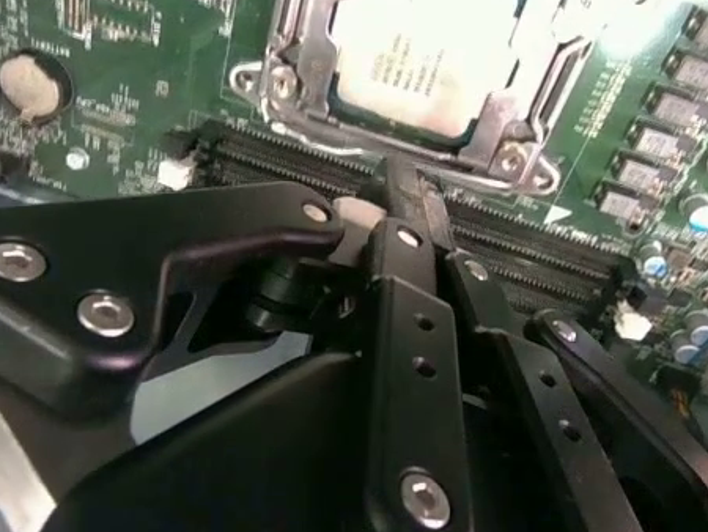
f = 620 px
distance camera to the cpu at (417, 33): 16.3 centimetres.
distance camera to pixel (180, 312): 9.3 centimetres.
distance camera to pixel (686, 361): 20.8 centimetres.
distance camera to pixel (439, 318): 9.6 centimetres.
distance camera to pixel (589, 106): 17.3 centimetres.
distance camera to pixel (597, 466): 8.1 centimetres.
